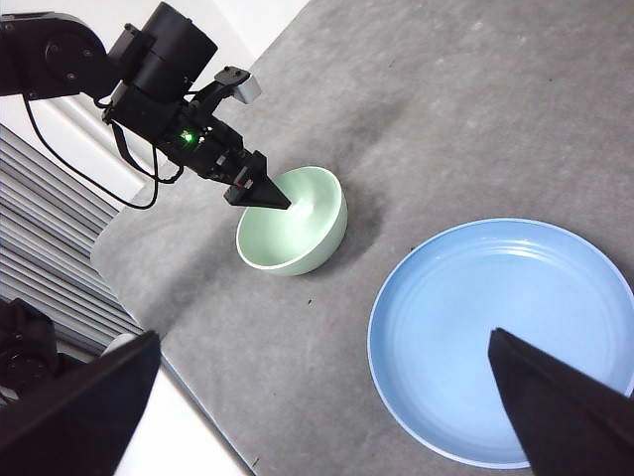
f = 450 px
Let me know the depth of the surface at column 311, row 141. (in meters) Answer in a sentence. The camera is separated from the surface at column 311, row 141 by 0.62 m.
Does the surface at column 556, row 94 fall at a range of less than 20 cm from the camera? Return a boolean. False
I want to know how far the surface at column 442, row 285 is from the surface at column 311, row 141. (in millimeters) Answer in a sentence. Between the surface at column 442, row 285 and the surface at column 311, row 141, the distance is 312 mm.
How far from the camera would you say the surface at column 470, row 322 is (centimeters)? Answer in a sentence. In this image, the depth of the surface at column 470, row 322 is roughly 37 cm.
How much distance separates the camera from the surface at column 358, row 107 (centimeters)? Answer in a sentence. The range from the camera to the surface at column 358, row 107 is 61 cm.
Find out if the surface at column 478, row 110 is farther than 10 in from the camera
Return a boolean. True
